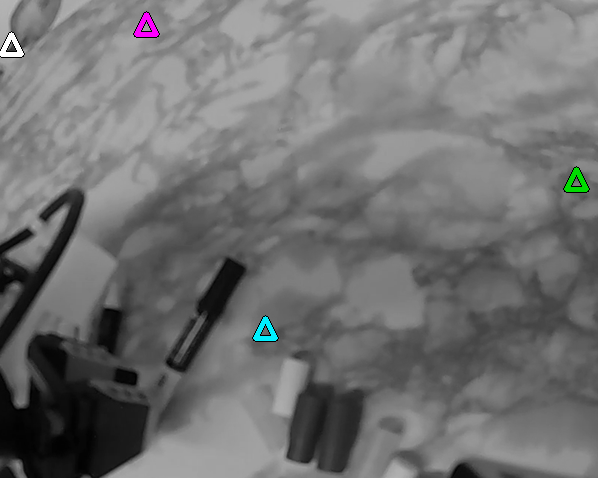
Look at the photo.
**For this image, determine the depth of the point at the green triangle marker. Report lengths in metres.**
approx. 0.228 meters

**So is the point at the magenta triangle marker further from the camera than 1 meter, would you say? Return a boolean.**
false

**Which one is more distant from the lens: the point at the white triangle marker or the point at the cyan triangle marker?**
the point at the white triangle marker

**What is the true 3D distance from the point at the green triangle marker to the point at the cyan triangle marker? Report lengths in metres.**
approx. 0.201 meters

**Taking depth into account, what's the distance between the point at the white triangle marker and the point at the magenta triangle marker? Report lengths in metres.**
approx. 0.461 meters

